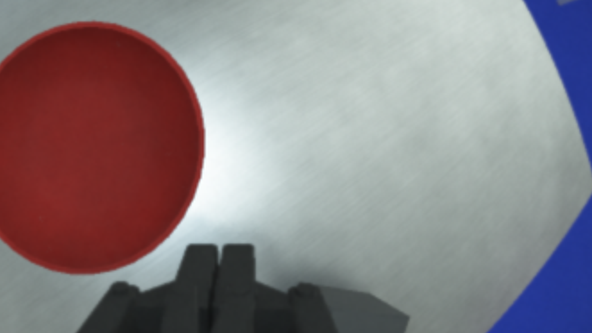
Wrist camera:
Prompt: How much approach distance remains between the fingertips and the bowl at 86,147? [centimeters] Just the number.
Response: 7.9

Prompt: Where is the bowl left-right relative to the gripper fingers, and how far? [centimeters]
Response: 7.6 to the left

Prompt: left or right for the spot at 515,267
Response: right

